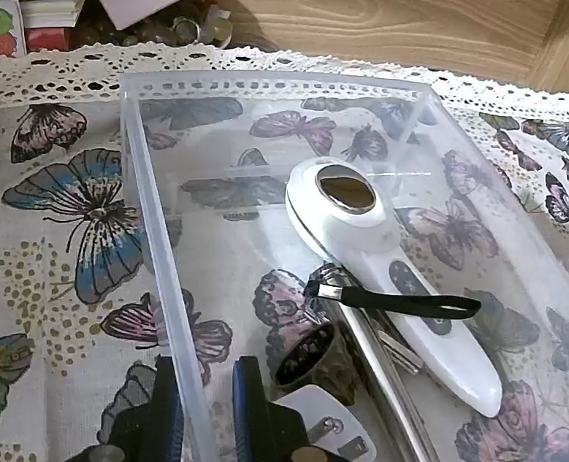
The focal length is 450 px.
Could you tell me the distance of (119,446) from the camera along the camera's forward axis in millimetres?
79

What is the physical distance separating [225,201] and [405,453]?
155 millimetres

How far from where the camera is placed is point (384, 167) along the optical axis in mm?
271

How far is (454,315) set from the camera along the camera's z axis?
0.189 metres

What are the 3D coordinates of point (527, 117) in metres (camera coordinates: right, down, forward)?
(0.258, -0.120, 0.412)

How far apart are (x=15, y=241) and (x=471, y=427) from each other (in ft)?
0.792

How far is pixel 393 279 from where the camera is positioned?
20.4cm

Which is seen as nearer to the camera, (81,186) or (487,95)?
(81,186)

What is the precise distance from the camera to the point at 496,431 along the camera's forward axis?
0.189m

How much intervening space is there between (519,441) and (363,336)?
10.8 cm

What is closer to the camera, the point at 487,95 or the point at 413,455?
the point at 413,455

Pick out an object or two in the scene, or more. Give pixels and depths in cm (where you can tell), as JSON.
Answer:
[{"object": "butterfly-print cloth", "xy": [60, 225], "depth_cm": 20.5}, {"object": "clear plastic bin", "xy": [367, 83]}, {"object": "metal bar", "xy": [396, 408], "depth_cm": 16.7}, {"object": "black strap", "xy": [403, 304], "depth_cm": 18.9}, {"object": "white plug", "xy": [334, 426], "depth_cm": 14.3}]

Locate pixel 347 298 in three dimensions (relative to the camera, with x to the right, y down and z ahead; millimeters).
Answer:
(27, 28, 188)

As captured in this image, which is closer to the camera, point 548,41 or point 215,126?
point 215,126

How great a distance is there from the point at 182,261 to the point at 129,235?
0.030m

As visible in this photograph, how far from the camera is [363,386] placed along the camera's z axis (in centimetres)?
17.4

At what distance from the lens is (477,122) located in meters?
0.371

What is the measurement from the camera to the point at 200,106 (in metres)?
0.192
